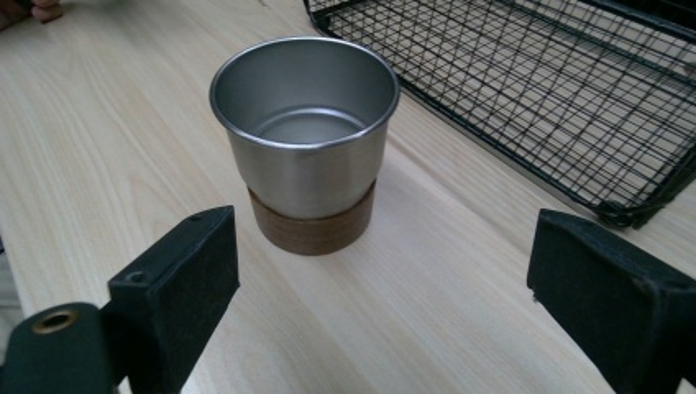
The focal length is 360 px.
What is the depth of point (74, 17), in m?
0.347
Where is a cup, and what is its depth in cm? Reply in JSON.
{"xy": [306, 91], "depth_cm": 19.2}
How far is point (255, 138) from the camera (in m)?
0.126
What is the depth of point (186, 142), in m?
0.244
